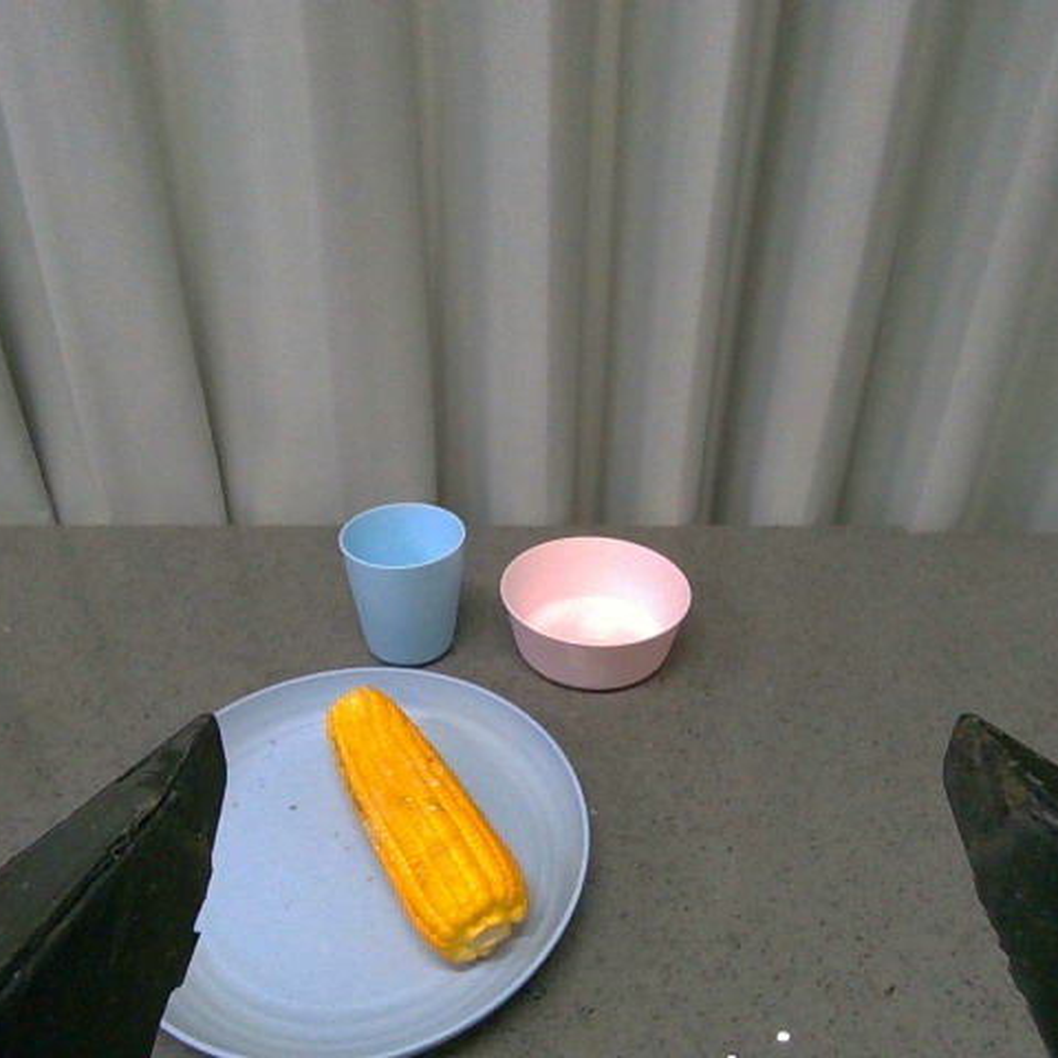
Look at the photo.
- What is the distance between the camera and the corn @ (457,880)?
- 0.361m.
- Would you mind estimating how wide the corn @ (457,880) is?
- 0.047m.
